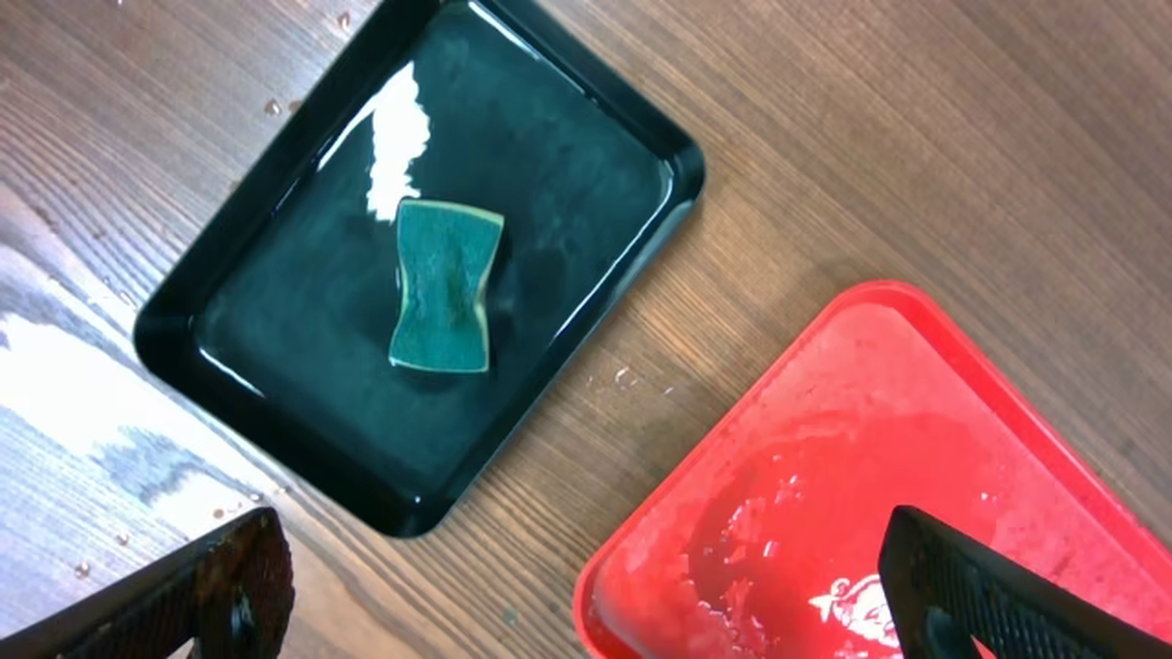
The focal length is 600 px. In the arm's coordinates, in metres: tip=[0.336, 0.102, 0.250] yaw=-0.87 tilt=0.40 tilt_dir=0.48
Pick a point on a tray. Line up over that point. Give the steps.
Tray: pixel (466, 110)
Where the gripper would land: (544, 358)
Offset right in the image: about -0.045 m
Offset up in the image: about 0.142 m
Image right, in the arm's axes = (cos(yaw), sin(yaw)) = (cos(-0.87), sin(-0.87)) = (0.645, -0.764)
Image up, in the arm's axes = (-sin(yaw), cos(yaw)) = (0.764, 0.645)
Move = offset right * image right + offset up * image up = -0.045 * (0.645, -0.764) + 0.142 * (0.764, 0.645) = (0.079, 0.126) m
Goal = tip + move = (0.336, 0.102) + (0.079, 0.126) = (0.415, 0.228) m
Length of the move = sqrt(0.079^2 + 0.126^2) = 0.149 m
Lined up already (within 0.02 m)? 0.149 >= 0.02, so no
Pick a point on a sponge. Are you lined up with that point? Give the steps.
Sponge: pixel (449, 231)
Where the gripper would land: (544, 358)
Offset right in the image: about -0.050 m
Offset up in the image: about 0.071 m
Image right, in the arm's axes = (cos(yaw), sin(yaw)) = (cos(-0.87), sin(-0.87)) = (0.645, -0.764)
Image up, in the arm's axes = (-sin(yaw), cos(yaw)) = (0.764, 0.645)
Move = offset right * image right + offset up * image up = -0.050 * (0.645, -0.764) + 0.071 * (0.764, 0.645) = (0.022, 0.084) m
Goal = tip + move = (0.336, 0.102) + (0.022, 0.084) = (0.358, 0.186) m
Length of the move = sqrt(0.022^2 + 0.084^2) = 0.087 m
Lined up (within 0.02 m)? 0.087 >= 0.02, so no
